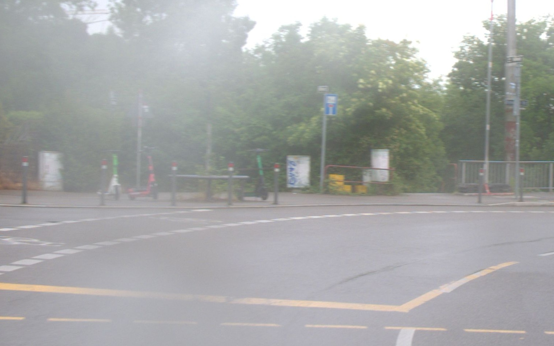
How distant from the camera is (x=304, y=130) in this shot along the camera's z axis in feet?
132

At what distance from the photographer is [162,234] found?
19364mm

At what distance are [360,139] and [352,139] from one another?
29cm

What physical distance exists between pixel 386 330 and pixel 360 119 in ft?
94.4

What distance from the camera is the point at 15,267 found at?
46.2 ft

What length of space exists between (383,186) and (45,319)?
28.1 metres

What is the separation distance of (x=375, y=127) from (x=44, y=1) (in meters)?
17.7

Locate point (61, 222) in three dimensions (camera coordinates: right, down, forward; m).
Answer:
(-3.51, 0.80, 20.31)

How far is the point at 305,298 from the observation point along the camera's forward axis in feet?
42.4

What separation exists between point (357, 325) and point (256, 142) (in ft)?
101

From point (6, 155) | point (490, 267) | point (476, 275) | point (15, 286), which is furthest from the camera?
point (6, 155)

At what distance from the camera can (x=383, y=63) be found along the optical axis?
40043mm

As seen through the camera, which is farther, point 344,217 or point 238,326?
point 344,217

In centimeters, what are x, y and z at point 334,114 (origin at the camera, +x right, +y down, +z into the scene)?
(173, -173, 3730)

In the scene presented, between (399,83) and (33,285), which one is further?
(399,83)

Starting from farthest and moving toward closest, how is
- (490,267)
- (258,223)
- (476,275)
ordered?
(258,223) → (490,267) → (476,275)

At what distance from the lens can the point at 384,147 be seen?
130 feet

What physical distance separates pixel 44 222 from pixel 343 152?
20602 millimetres

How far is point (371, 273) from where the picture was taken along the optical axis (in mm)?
15624

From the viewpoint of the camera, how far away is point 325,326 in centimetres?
1102

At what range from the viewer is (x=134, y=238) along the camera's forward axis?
1835cm

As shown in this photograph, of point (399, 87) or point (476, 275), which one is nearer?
point (476, 275)

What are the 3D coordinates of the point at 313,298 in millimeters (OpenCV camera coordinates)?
(371, 1278, 12750)
